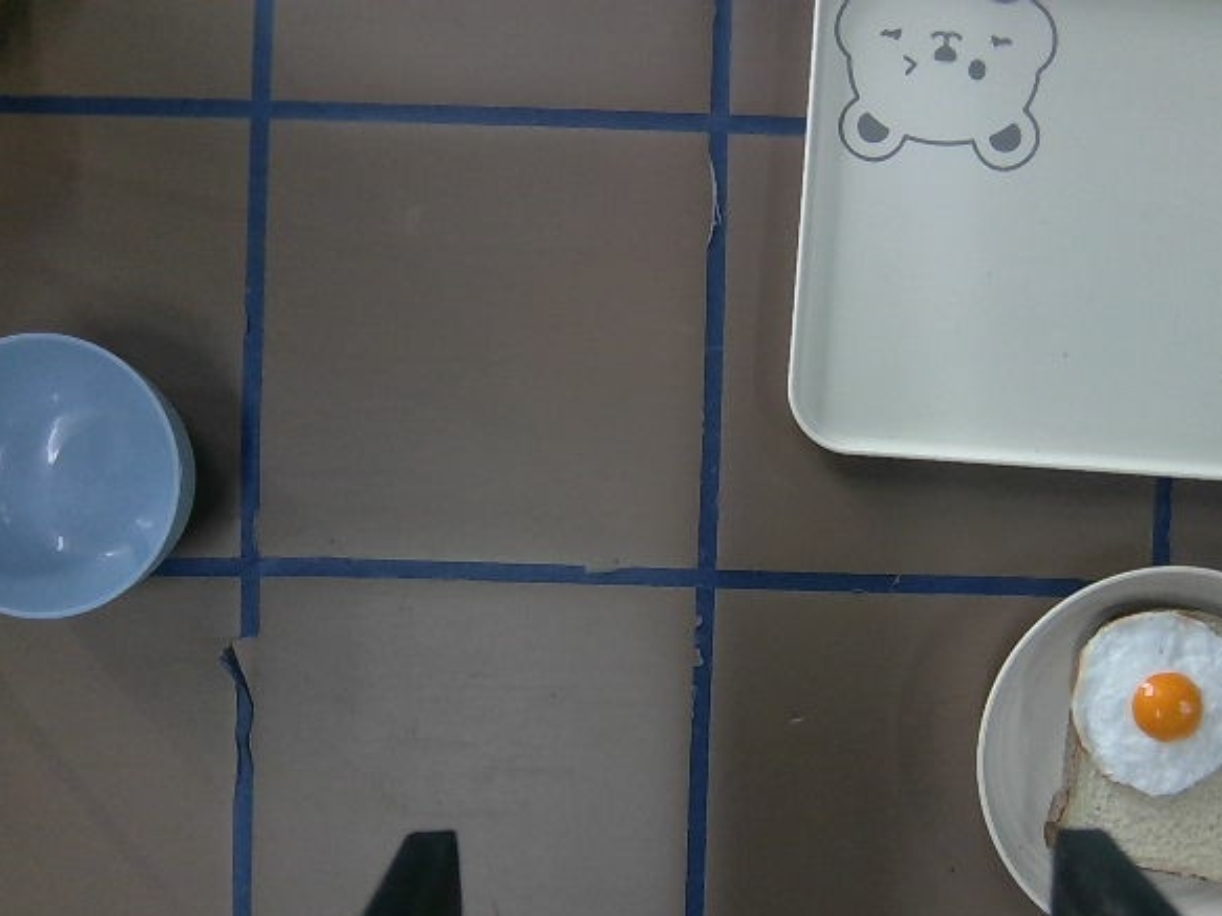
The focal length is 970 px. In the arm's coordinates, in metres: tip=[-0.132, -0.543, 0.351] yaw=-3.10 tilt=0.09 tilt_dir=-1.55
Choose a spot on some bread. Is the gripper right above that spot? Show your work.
Bread: at (1204, 829)
Where the gripper would land: (695, 604)
Gap right in the picture ~ 0.260 m
Gap up in the picture ~ -0.116 m
Picture right, in the arm's axes = (cos(yaw), sin(yaw)) = (cos(-3.10), sin(-3.10)) = (-0.999, -0.042)
Picture up, in the arm's axes = (-sin(yaw), cos(yaw)) = (0.042, -0.999)
Move = gap right * picture right + gap up * picture up = 0.260 * (-0.999, -0.042) + (-0.116) * (0.042, -0.999) = (-0.265, 0.105) m
New position = tip + move = (-0.132, -0.543) + (-0.265, 0.105) = (-0.397, -0.438) m
Distance to move = sqrt((-0.265)**2 + 0.105**2) = 0.285 m
Lined up (within 0.02 m)? 0.285 >= 0.02, so no
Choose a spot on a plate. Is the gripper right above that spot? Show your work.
Plate: at (1023, 728)
Where the gripper would land: (695, 604)
Gap right in the picture ~ 0.170 m
Gap up in the picture ~ -0.066 m
Picture right, in the arm's axes = (cos(yaw), sin(yaw)) = (cos(-3.10), sin(-3.10)) = (-0.999, -0.042)
Picture up, in the arm's axes = (-sin(yaw), cos(yaw)) = (0.042, -0.999)
Move = gap right * picture right + gap up * picture up = 0.170 * (-0.999, -0.042) + (-0.066) * (0.042, -0.999) = (-0.173, 0.059) m
New position = tip + move = (-0.132, -0.543) + (-0.173, 0.059) = (-0.305, -0.484) m
Distance to move = sqrt((-0.173)**2 + 0.059**2) = 0.183 m
Lined up (within 0.02 m)? 0.183 >= 0.02, so no
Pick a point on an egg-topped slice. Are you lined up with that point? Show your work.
Egg-topped slice: at (1162, 686)
Where the gripper would land: (695, 604)
Gap right in the picture ~ 0.232 m
Gap up in the picture ~ -0.040 m
Picture right, in the arm's axes = (cos(yaw), sin(yaw)) = (cos(-3.10), sin(-3.10)) = (-0.999, -0.042)
Picture up, in the arm's axes = (-sin(yaw), cos(yaw)) = (0.042, -0.999)
Move = gap right * picture right + gap up * picture up = 0.232 * (-0.999, -0.042) + (-0.040) * (0.042, -0.999) = (-0.233, 0.030) m
New position = tip + move = (-0.132, -0.543) + (-0.233, 0.030) = (-0.365, -0.513) m
Distance to move = sqrt((-0.233)**2 + 0.030**2) = 0.235 m
Lined up (within 0.02 m)? 0.235 >= 0.02, so no
